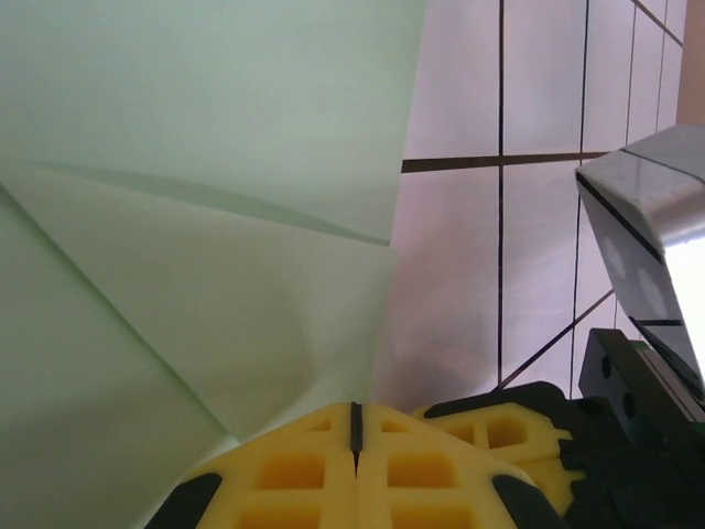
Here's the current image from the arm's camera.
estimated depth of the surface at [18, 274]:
67 mm
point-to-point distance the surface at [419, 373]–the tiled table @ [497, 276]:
62 mm
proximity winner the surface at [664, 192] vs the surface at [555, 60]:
The surface at [664, 192]
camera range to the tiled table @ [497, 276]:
185 mm
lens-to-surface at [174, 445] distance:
88 mm
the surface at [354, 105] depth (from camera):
114 mm
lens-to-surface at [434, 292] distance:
151 mm
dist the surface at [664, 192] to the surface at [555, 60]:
171 mm
